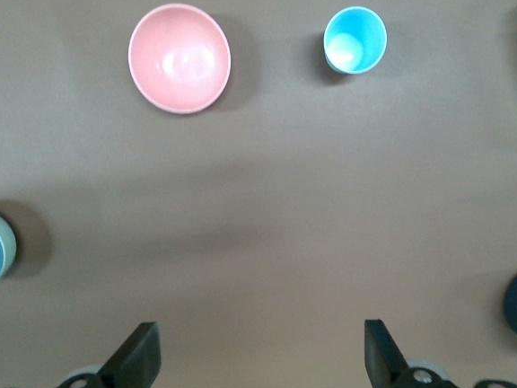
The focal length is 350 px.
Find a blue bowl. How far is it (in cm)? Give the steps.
Pixel: (354, 34)
Edge pixels: (355, 6), (355, 73)
Size in pixels = 73 - 6 = 67 px
True size ≈ 8.8 cm
Distance = focal length × true size / size in pixels = 350 × 8.8 / 67 = 46.0 cm
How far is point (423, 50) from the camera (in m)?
0.504
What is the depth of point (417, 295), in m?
0.583
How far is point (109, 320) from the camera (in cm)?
60.2
